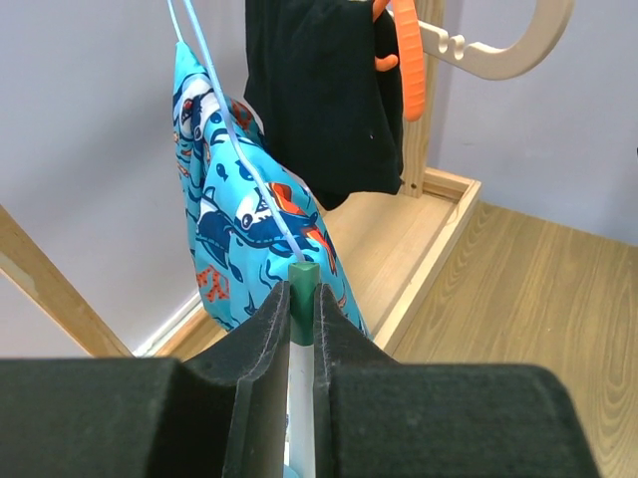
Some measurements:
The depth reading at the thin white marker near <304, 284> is 13.6 centimeters.
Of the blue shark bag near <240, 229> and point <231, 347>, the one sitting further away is the blue shark bag near <240, 229>.
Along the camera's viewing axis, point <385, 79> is 25.0 centimeters out.
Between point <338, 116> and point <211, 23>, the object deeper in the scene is point <211, 23>.
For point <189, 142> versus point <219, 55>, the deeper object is point <219, 55>.
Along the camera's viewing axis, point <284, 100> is 32.2 centimeters out.
